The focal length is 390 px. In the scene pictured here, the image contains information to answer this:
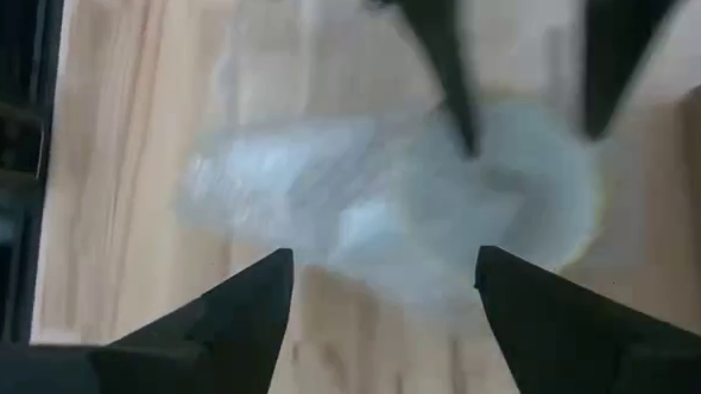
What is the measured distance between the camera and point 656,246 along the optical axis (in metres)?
0.259

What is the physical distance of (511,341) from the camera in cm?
8.9

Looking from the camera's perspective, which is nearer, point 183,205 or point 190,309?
point 190,309

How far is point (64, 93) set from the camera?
0.935ft

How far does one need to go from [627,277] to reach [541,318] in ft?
0.771

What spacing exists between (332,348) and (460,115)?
0.175m

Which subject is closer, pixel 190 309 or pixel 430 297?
pixel 190 309

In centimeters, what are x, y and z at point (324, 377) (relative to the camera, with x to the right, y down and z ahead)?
(-1.7, 12.1, 25.7)

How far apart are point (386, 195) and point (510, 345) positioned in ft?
0.594

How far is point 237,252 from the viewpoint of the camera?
26.8cm

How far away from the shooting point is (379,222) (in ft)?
0.872

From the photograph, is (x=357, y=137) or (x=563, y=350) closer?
(x=563, y=350)

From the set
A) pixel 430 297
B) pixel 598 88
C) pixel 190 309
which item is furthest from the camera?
pixel 430 297

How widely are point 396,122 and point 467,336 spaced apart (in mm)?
154

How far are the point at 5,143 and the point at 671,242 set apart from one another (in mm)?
442

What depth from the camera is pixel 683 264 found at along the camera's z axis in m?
0.257

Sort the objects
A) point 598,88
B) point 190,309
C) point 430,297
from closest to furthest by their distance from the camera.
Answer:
point 190,309 < point 598,88 < point 430,297

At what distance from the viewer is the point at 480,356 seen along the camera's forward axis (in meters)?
0.255

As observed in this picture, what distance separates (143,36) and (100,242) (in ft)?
0.517

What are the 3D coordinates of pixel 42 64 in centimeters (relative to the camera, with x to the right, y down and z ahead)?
(-23.2, -10.0, 28.4)

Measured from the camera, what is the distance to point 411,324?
0.259 metres

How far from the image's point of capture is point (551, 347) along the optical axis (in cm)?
7.4

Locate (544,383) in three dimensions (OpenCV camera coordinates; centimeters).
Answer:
(3.9, 3.7, 7.7)
